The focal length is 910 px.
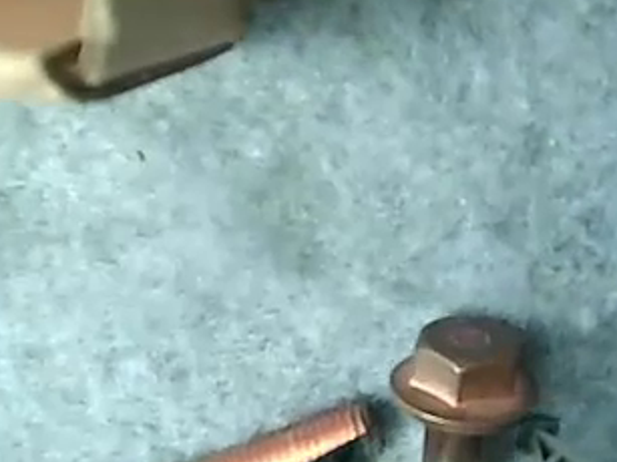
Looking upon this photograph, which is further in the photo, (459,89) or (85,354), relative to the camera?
(85,354)

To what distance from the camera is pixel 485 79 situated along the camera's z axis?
0.118 meters

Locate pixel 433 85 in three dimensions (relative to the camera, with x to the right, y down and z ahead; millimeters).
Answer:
(16, -19, 120)

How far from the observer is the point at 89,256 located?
13.7cm

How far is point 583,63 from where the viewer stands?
11.4 cm

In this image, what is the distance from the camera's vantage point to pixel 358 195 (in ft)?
0.412

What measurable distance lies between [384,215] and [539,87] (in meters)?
0.027

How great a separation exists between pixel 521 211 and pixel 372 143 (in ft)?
0.072

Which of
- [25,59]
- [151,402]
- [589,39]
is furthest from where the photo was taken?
[151,402]

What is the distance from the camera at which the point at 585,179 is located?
0.387ft

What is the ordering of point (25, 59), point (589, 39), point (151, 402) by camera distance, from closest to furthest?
point (25, 59) < point (589, 39) < point (151, 402)

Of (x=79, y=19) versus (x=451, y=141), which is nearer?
(x=79, y=19)

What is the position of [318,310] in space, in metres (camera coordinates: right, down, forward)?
(0.001, 0.011, 0.132)

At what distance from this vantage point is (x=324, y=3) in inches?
4.73

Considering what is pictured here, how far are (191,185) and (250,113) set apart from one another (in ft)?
0.044

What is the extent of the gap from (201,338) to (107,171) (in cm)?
2.7

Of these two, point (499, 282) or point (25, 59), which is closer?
point (25, 59)

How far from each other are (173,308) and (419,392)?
40mm

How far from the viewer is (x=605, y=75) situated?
0.375 feet

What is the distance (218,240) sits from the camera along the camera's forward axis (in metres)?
0.132

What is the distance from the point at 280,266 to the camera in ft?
0.430

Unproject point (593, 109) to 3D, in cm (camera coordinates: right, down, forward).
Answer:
(3.7, -1.6, 11.5)

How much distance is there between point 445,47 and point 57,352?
74mm
